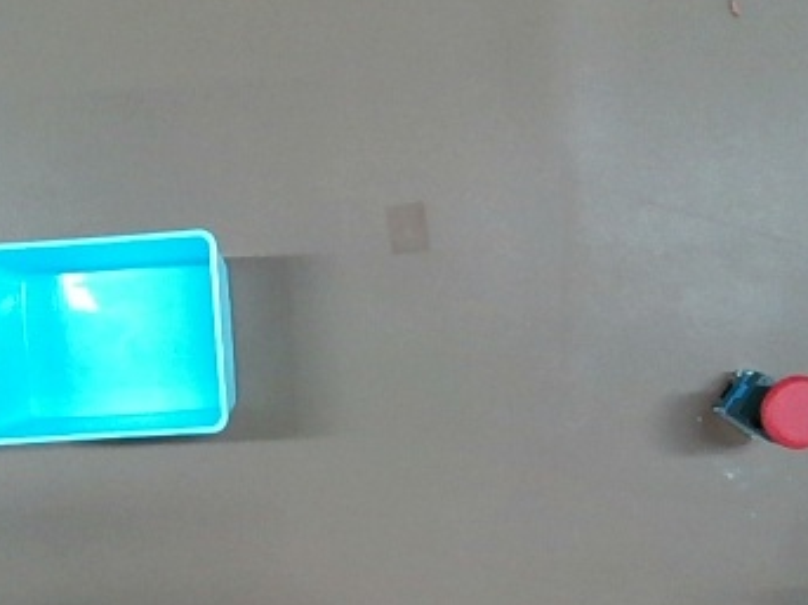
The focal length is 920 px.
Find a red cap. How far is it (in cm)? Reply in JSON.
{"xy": [799, 413], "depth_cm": 47.2}
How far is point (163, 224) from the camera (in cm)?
55.3
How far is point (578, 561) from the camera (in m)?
0.56
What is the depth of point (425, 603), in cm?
56.4
